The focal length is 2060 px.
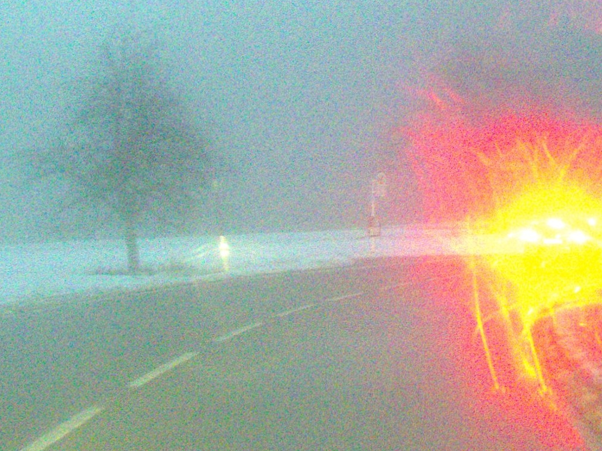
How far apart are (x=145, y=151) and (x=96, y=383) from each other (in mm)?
41080

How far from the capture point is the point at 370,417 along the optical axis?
15186 mm

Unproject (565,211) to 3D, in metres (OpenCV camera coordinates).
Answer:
(7.06, -0.38, 54.73)

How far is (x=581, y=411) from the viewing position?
16.3 metres

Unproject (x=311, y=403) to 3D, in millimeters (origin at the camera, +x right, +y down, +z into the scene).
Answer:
(80, 1376, 15953)

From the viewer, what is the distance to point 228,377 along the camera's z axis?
17.7m

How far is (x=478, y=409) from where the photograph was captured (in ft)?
51.8

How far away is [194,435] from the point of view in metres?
13.7

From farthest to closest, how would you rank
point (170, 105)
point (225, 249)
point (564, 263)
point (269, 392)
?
point (170, 105) → point (564, 263) → point (225, 249) → point (269, 392)

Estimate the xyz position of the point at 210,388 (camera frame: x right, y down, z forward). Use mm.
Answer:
(-753, 1348, 17064)

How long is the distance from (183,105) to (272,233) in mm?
11668

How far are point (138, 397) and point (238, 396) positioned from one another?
798mm

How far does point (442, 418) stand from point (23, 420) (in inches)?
125

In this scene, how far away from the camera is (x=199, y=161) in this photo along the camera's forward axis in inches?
2326

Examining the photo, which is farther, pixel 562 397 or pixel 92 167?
pixel 92 167

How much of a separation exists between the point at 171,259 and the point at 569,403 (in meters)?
44.1

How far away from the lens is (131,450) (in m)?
12.8

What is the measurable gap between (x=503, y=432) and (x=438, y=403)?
2150 mm

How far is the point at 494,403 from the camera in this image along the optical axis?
16842 millimetres

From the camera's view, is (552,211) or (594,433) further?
(552,211)

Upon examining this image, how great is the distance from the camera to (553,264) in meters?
54.8

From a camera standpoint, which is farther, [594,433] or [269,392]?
[269,392]

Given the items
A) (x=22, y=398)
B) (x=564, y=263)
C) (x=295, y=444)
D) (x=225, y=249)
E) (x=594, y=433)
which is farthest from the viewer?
(x=564, y=263)
